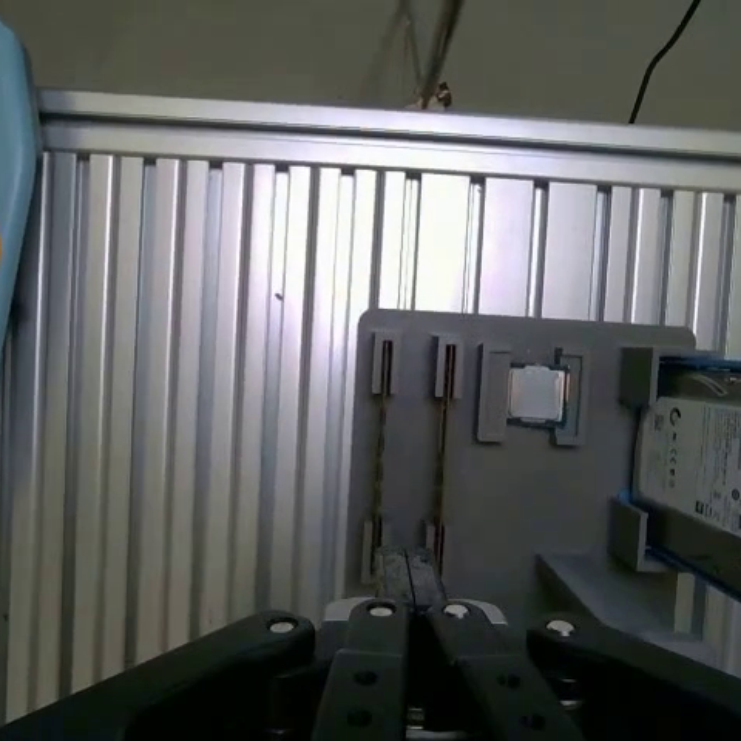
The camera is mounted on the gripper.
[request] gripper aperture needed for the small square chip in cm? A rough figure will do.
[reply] 3
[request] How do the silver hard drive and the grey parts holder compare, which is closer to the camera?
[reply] silver hard drive
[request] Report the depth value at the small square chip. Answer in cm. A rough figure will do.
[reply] 36
